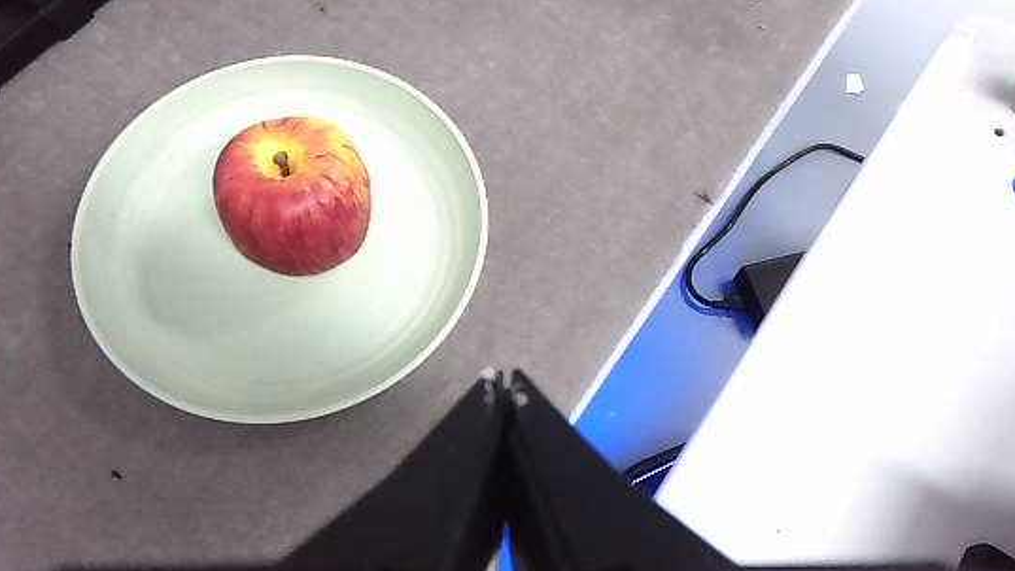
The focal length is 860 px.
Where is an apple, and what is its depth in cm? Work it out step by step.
Pixel: (292, 195)
Opposite edges: (214, 196), (371, 196)
Size in the image = 371 - 214 = 157 px
Actual size ≈ 7.3 cm
Depth = focal length * actual size / size in the image = 860 * 7.3 / 157 = 40.0 cm
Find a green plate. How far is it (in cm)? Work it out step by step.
Pixel: (189, 318)
Opposite edges: (72, 241), (486, 241)
Size in the image = 486 - 72 = 414 px
Actual size ≈ 20.0 cm
Depth = focal length * actual size / size in the image = 860 * 20.0 / 414 = 41.5 cm
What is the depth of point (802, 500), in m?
0.394
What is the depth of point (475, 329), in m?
0.431
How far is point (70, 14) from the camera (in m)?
0.494
